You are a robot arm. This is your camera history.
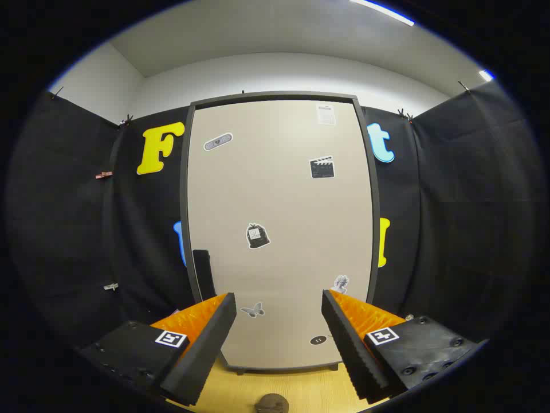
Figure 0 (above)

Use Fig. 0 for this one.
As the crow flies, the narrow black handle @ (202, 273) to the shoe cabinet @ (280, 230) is 0.185 m.
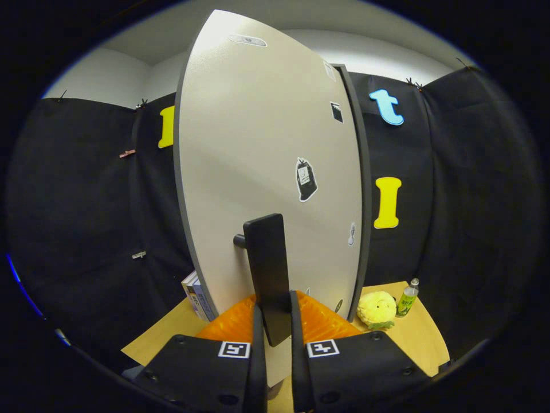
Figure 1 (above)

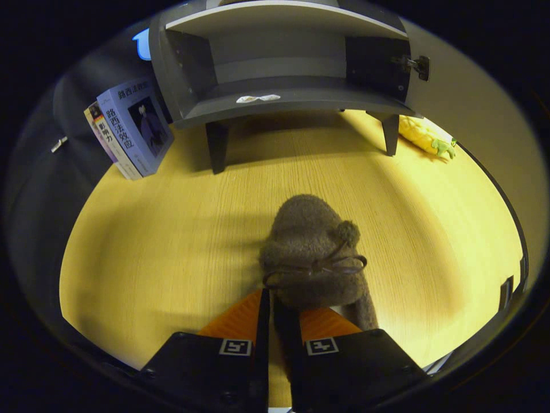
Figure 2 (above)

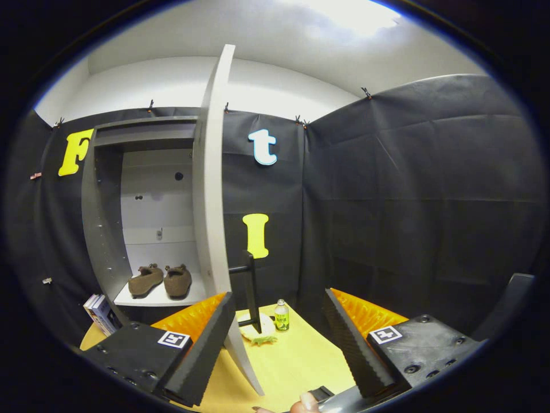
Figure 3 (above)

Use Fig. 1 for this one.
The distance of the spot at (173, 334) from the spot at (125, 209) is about 0.822 m.
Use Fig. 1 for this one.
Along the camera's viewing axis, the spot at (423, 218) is 0.802 m out.
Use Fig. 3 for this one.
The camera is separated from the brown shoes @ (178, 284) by 0.475 m.
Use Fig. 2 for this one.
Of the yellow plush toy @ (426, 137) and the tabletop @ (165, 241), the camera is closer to the tabletop.
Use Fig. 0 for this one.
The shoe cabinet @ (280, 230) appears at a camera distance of 0.333 m.
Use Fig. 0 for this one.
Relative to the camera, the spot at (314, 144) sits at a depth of 0.338 m.
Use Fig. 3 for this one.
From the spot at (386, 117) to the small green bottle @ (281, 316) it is 1.114 m.
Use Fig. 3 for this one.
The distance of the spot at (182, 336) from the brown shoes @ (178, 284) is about 0.524 m.
